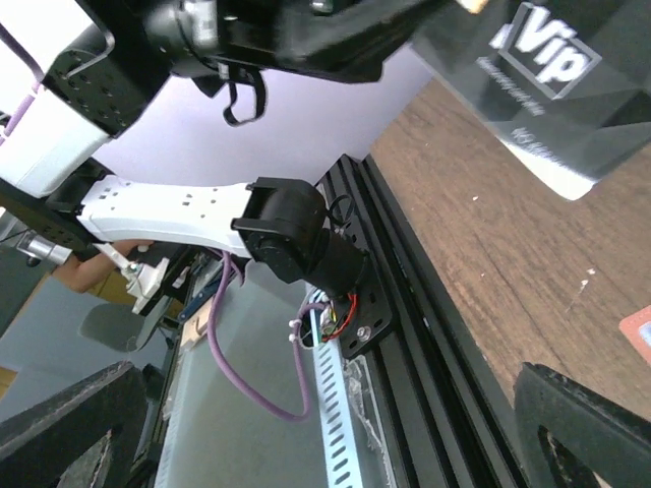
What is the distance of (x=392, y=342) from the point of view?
0.36 metres

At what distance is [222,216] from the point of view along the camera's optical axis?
387 millimetres

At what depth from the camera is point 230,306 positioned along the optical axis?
0.75 m

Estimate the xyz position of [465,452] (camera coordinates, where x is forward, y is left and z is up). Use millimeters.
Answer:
(258, -93, -137)

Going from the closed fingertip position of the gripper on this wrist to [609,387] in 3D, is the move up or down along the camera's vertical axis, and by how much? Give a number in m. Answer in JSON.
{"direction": "down", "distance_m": 0.045}

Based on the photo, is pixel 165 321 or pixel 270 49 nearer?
pixel 270 49

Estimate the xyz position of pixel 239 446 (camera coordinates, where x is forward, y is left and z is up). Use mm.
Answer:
(475, 101, -245)

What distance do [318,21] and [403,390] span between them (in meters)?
0.28

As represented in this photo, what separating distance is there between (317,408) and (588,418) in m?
0.36

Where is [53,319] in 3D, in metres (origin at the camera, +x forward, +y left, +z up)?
(2.656, 1.826, -0.513)

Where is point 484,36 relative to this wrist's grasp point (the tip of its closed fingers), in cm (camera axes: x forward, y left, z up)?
(4.0, -5.4, 10.6)

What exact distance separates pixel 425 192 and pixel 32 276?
0.77 m

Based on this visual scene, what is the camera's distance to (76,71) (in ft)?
0.80

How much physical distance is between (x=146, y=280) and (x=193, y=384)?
71.3 centimetres

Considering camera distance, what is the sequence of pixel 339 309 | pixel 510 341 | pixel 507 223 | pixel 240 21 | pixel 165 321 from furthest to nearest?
pixel 165 321
pixel 339 309
pixel 507 223
pixel 510 341
pixel 240 21

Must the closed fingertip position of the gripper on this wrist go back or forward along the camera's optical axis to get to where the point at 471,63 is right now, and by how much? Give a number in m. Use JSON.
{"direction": "forward", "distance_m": 0.044}

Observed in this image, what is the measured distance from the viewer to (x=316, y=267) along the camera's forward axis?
1.334 feet

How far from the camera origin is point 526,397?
0.295ft

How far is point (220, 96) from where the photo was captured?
0.62 meters

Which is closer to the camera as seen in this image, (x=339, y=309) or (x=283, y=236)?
(x=283, y=236)

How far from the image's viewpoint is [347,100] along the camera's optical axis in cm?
64.8

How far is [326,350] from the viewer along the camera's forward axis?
0.43 m

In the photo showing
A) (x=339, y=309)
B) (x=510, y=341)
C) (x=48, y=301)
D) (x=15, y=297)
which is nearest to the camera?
(x=510, y=341)

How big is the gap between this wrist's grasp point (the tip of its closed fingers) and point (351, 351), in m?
0.30

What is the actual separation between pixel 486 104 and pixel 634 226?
0.18 m

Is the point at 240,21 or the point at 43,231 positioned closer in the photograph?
the point at 240,21

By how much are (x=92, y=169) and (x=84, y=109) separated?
196 millimetres
